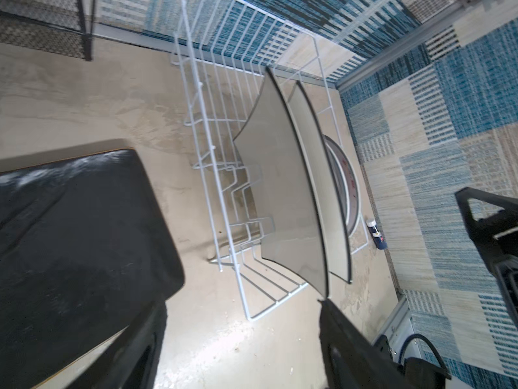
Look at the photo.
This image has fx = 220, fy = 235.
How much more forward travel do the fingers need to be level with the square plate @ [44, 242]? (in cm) 13.2cm
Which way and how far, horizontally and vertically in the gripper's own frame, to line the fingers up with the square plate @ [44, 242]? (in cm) 21.7cm to the left, 7.1cm down
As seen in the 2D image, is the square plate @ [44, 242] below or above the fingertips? above
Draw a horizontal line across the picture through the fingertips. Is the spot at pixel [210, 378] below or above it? below
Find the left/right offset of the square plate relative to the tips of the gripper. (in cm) 21.7cm to the left
